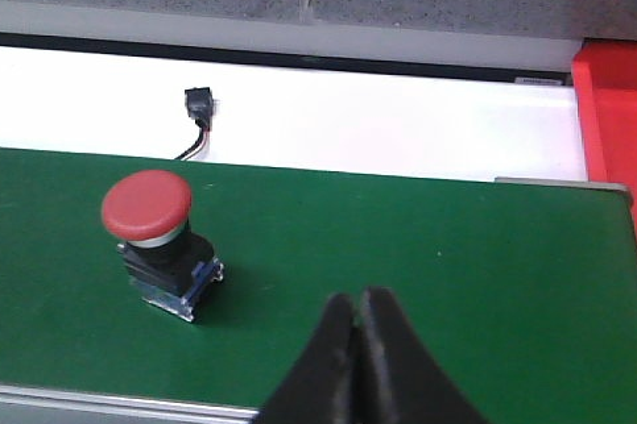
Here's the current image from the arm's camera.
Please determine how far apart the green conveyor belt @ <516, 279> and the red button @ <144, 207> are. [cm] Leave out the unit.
18.9
